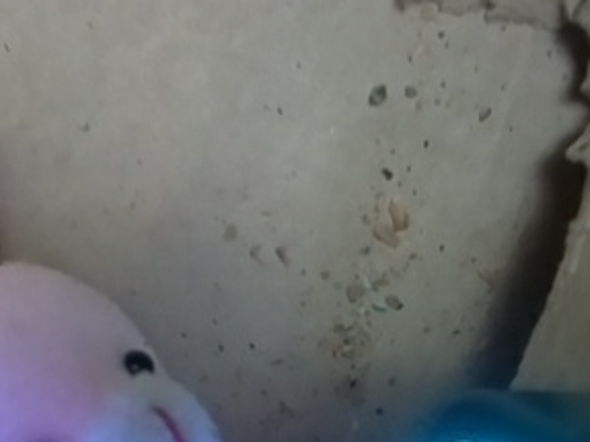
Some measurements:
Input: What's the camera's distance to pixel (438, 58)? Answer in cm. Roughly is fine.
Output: 9 cm.
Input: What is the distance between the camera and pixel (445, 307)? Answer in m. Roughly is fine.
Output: 0.10 m.
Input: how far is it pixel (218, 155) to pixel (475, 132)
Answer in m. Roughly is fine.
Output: 0.04 m.
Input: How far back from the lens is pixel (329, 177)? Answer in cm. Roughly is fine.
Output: 9 cm.
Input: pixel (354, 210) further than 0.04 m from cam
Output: Yes.
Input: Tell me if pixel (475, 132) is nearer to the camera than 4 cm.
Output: No.
